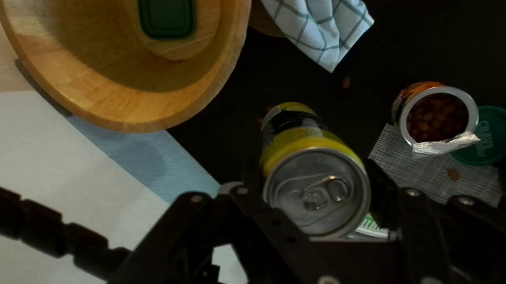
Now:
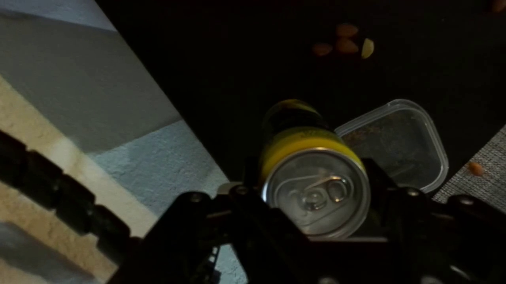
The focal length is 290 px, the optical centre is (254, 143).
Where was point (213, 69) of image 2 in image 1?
[209, 136]
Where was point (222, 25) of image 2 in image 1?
[210, 114]
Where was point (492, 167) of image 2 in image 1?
hidden
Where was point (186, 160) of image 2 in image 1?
[204, 187]
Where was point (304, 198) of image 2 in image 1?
moved
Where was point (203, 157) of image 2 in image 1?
[213, 184]
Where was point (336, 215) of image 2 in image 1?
moved
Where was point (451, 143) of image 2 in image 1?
hidden
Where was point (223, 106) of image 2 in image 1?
[219, 155]
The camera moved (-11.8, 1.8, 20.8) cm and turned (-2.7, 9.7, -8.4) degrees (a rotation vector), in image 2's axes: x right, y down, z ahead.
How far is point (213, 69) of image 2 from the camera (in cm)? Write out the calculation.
Same point in image 1: (209, 136)
Lens distortion: small
With the camera's turn undone = (209, 136) rotated by (2.7, -9.7, 8.4) degrees = (159, 111)
Disparity in x = 159 - 213 = -54 px
Pixels from centre = 159 - 254 = -95 px
Depth = (focal length × move right - pixels from centre × move ahead) / disparity = (290 × (-11.8) - (-95) × 20.8) / (-54) = (-3422 - (-1976)) / (-54) = -1446 / (-54) = 26.8 cm
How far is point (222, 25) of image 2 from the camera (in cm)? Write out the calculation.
Same point in image 1: (210, 114)
Lens distortion: small
With the camera's turn undone = (210, 114) rotated by (2.7, -9.7, 8.4) degrees = (164, 89)
Disparity in y = 89 - 25 = 64 px
Pixels from centre = 89 - 143 = -54 px
Depth = (focal length × move down - pixels from centre × move ahead) / disparity = (290 × 1.8 - (-54) × 20.8) / 64 = (522 - (-1123.2)) / 64 = 1645.2 / 64 = 25.7 cm
